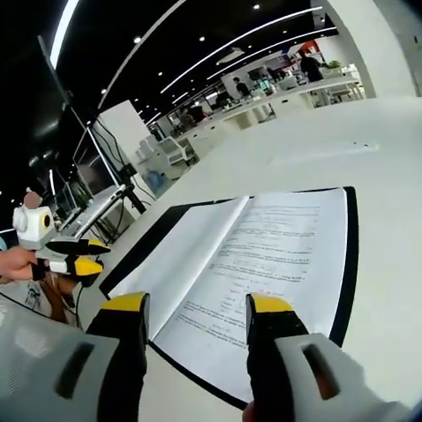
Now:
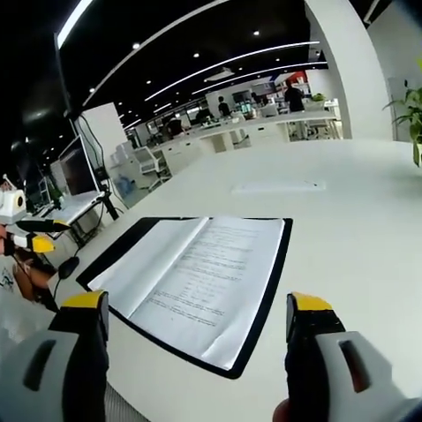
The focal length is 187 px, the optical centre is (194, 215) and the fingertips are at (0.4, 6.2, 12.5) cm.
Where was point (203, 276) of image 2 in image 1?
[251, 279]
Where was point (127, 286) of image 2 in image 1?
[155, 292]
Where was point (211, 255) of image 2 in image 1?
[259, 247]
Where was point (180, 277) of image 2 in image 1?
[219, 282]
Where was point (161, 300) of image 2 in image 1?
[194, 318]
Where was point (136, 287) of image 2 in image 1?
[164, 296]
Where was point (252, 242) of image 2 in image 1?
[312, 222]
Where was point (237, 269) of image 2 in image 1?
[298, 264]
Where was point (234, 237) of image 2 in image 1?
[286, 218]
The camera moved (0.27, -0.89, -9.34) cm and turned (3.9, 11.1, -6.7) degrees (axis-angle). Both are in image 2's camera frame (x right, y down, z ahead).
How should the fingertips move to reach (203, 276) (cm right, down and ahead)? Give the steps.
Same point in image 1: (251, 279)
Lens distortion: small
Without the rotation = (251, 279) rotated by (-3.9, -11.1, 6.7) degrees = (206, 295)
Shift in y = 295 - 276 = 19 px
Pixels from centre = 295 - 215 = 80 px
Depth = (focal length × move down - pixels from centre × move ahead) / shift = (187 × (-0.89) - 80 × (-9.34)) / 19 = (-166.43 - (-747.2)) / 19 = 580.77 / 19 = 30.6 cm
Right of the camera ≈ 1.5 cm
Down from the camera ≈ 10.4 cm
From the fingertips = (right, down, depth) - fingertips = (1.5, 10.4, 30.6) - (0.4, 6.2, 12.5) = (1.1, 4.2, 18.1) cm
Would the fingertips close on that exact spot? no
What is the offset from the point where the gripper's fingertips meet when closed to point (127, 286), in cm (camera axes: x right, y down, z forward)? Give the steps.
Same point in image 1: (155, 292)
Lens distortion: too large to triangulate
Depth ≈ 33.8 cm
Right of the camera ≈ -13.5 cm
Down from the camera ≈ 14.2 cm
From the fingertips = (right, down, depth) - fingertips = (-13.5, 14.2, 33.8) - (0.4, 6.2, 12.5) = (-13.9, 8.0, 21.3) cm
Would the fingertips close on that exact spot? no
